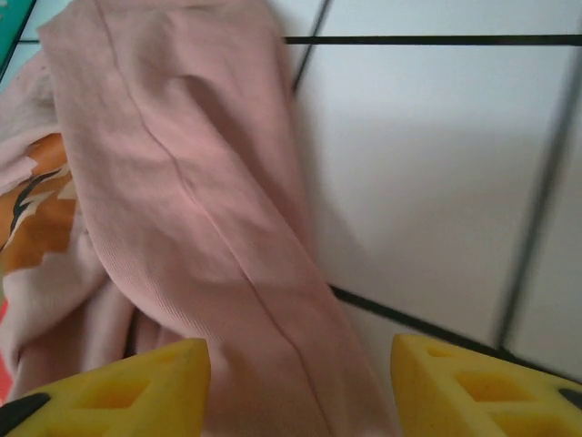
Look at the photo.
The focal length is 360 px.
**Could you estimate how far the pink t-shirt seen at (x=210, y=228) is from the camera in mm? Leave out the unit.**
130

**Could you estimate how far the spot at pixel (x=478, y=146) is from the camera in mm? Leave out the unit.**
117

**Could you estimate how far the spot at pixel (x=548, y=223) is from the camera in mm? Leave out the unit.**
103

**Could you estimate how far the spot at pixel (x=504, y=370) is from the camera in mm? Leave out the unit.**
70

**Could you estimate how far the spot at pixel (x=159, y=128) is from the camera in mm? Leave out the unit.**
145

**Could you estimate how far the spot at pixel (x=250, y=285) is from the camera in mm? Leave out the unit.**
121

